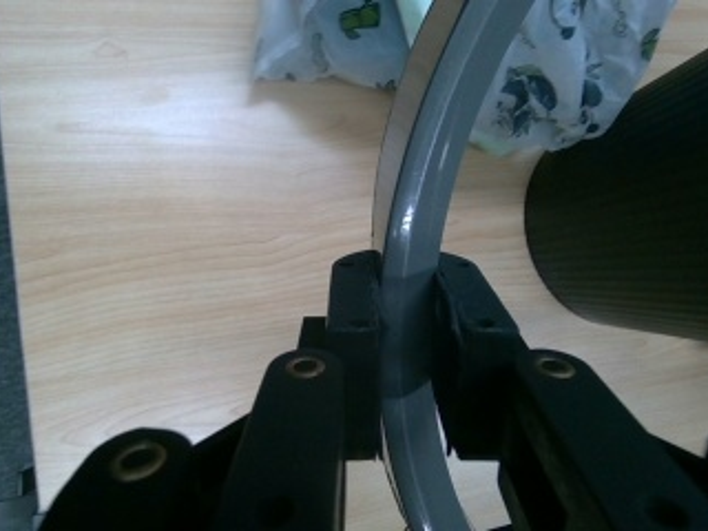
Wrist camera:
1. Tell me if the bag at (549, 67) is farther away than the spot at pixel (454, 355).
yes
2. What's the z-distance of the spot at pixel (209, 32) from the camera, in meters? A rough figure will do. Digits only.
0.38
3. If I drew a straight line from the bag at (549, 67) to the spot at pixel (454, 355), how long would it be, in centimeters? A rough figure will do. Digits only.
28
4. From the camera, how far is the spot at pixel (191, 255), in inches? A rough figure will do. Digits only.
14
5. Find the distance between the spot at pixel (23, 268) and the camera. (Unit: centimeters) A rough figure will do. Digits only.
34
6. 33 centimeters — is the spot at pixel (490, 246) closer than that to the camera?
no
